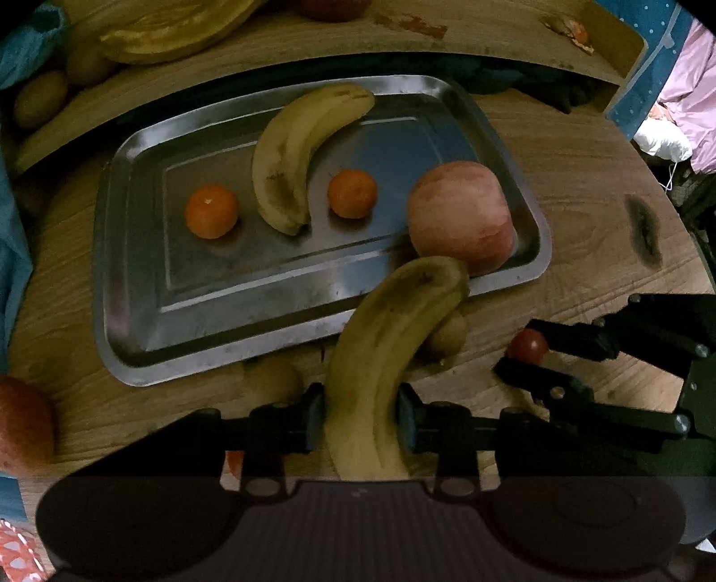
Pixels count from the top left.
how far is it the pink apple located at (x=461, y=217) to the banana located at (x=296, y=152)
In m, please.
0.108 m.
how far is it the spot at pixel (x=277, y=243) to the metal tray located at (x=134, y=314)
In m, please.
0.103 m.
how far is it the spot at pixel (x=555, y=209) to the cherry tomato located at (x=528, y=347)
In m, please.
0.134 m.
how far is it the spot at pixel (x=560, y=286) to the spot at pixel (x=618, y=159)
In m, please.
0.228 m.
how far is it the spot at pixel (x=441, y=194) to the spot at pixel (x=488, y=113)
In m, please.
0.193 m.
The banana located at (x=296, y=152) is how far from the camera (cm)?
18.1 cm.
